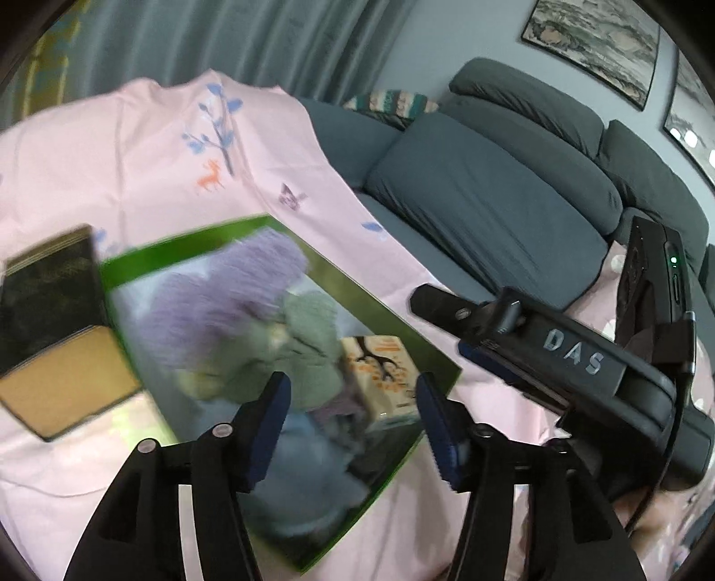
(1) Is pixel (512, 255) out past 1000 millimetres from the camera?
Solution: no
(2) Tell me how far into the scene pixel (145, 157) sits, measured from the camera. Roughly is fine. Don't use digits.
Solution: three hundred forty-two millimetres
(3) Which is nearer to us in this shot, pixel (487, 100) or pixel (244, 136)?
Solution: pixel (244, 136)
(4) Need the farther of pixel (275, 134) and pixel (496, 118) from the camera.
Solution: pixel (496, 118)
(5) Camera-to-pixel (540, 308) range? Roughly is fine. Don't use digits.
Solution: seventy-five millimetres
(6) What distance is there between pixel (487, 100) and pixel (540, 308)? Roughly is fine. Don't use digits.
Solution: nine hundred sixty-six millimetres
